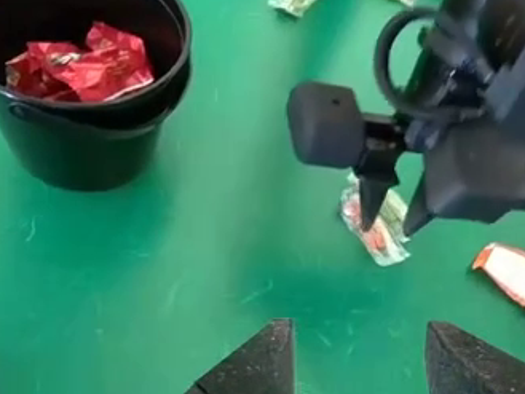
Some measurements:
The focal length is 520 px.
Suppose the picture is rotated 180 degrees. Which side of the gripper would the black cup at pixel (11, 2) then be on, right or left?
right
Taking rightward in the camera view as positive, is the sideways position of the black cup at pixel (11, 2) minus that of the gripper positive or negative?
negative
